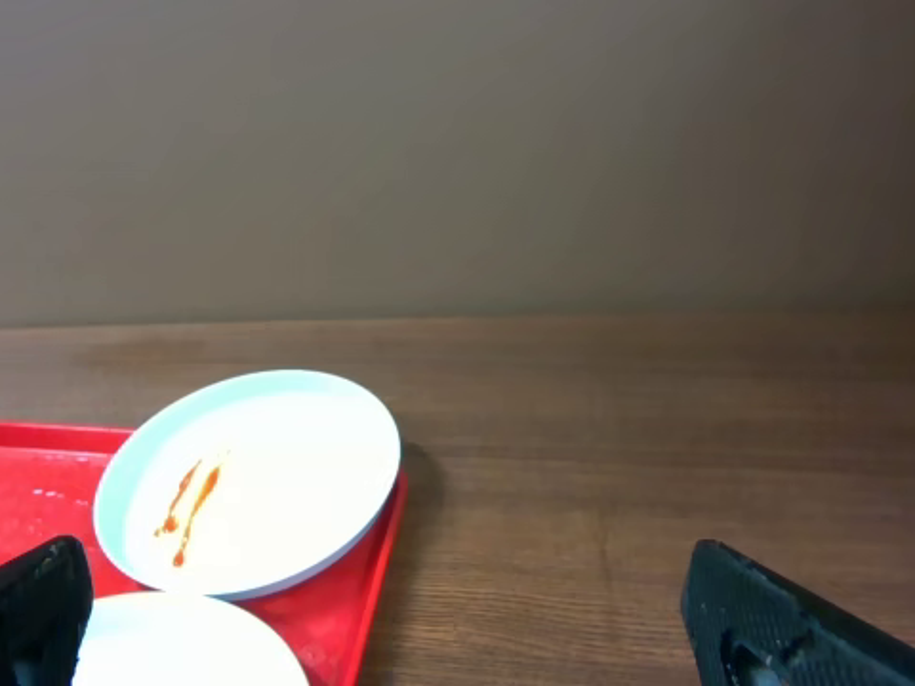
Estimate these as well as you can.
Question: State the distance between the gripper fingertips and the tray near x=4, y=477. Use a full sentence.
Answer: Measured from the fingertips, the tray near x=4, y=477 is 433 mm away.

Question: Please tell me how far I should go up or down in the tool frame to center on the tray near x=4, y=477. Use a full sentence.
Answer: In gripper coordinates, the vertical correction needed to align with the tray near x=4, y=477 is 195 mm down.

